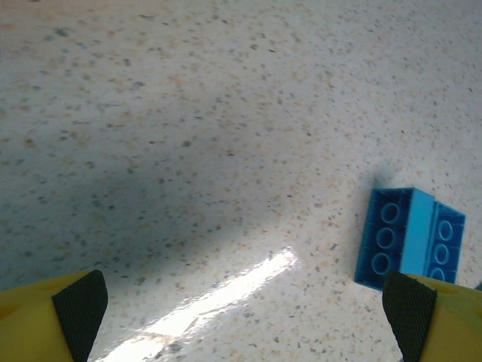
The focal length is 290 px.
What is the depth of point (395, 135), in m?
0.213
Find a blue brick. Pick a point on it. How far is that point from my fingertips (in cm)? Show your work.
Where the fingertips would meet: pixel (244, 288), depth ~ 9.3 cm
Blue brick: pixel (412, 233), depth ~ 16.8 cm
Forward = object depth - fingertip depth = 16.8 - 9.3 = 7.5 cm
Right of the fingertips ~ 9.8 cm
Down from the fingertips ~ -0.4 cm
Total distance = sqrt(forward**2 + right**2 + down**2) = sqrt(7.5**2 + 9.8**2 + (-0.4)**2) = 12.3 cm
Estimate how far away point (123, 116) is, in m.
0.140
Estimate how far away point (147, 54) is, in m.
0.146
